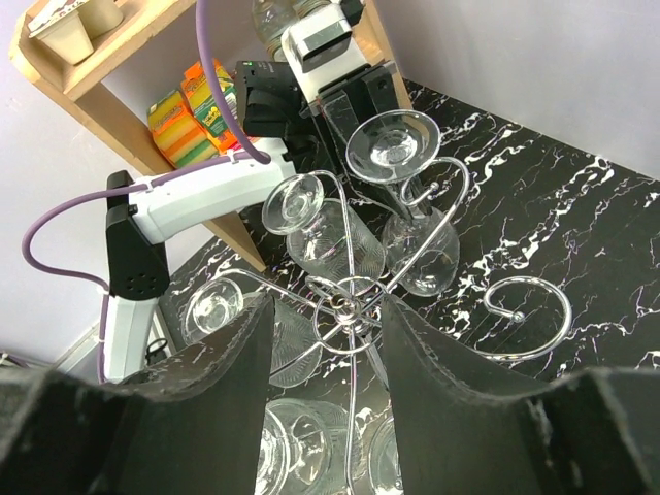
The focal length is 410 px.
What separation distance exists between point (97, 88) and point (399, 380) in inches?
25.86

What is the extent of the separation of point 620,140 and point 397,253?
402mm

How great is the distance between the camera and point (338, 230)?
0.307m

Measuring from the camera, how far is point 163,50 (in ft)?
2.256

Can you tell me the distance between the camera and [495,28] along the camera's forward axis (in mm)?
568

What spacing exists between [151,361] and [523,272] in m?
0.678

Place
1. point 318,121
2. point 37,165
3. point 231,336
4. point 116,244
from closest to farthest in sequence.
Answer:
point 231,336, point 318,121, point 116,244, point 37,165

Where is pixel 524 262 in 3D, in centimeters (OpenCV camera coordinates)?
(26.9, 1.5, 56.8)

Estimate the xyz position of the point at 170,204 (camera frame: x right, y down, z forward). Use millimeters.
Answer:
(-173, -50, 426)

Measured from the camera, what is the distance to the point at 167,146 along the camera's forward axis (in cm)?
63.8

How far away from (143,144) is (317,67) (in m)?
0.398

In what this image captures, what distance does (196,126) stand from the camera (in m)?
0.635

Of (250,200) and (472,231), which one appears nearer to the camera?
(250,200)

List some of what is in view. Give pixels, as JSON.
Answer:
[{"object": "shiny chrome wire rack", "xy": [351, 298]}]

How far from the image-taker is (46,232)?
75.8 cm

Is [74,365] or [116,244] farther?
[74,365]

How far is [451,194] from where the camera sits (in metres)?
0.682

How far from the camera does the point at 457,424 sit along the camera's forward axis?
0.205ft
